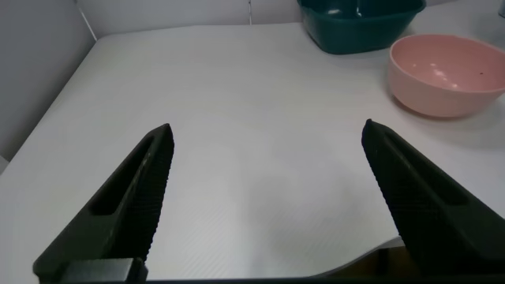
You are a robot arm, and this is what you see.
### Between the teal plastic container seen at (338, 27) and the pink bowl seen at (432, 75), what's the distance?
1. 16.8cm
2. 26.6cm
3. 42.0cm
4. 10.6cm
1

